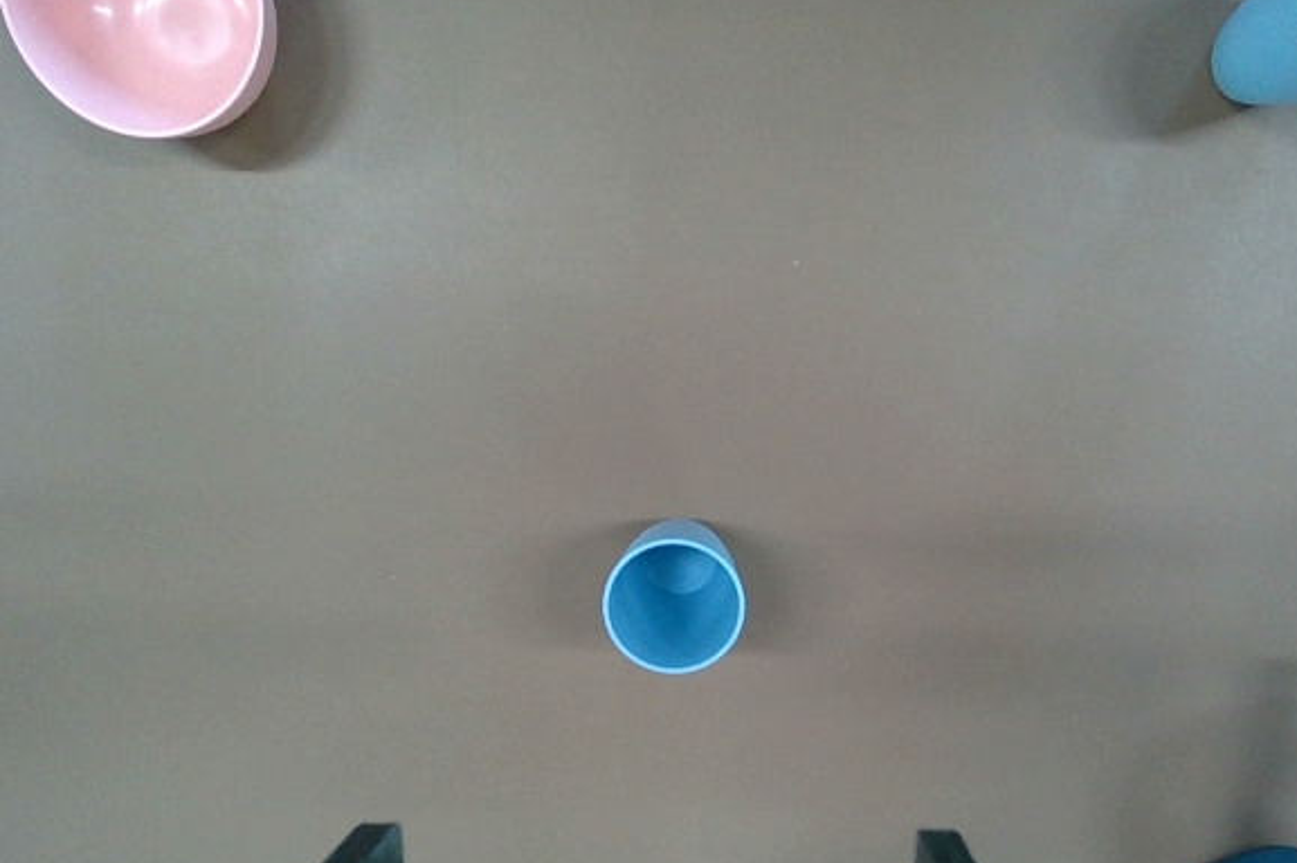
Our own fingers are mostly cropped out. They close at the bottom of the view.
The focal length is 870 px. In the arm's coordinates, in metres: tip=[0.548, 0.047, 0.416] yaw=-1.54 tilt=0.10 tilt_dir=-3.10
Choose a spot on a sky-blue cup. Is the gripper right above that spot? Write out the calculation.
Sky-blue cup: at (670, 592)
Where the gripper would land: (701, 491)
Offset right in the picture ≈ -0.021 m
Offset up in the picture ≈ -0.067 m
Picture right, in the arm's axes = (cos(yaw), sin(yaw)) = (cos(-1.54), sin(-1.54)) = (0.031, -1.000)
Picture up, in the arm's axes = (-sin(yaw), cos(yaw)) = (1.000, 0.031)
Move = offset right × picture right + offset up × picture up = -0.021 × (0.031, -1.000) + (-0.067) × (1.000, 0.031) = (-0.068, 0.019) m
Goal = tip + move = (0.548, 0.047) + (-0.068, 0.019) = (0.480, 0.066) m
Length of the move = √((-0.068)² + 0.019²) = 0.071 m
Lined up (within 0.02 m)? 0.071 ≥ 0.02, so no
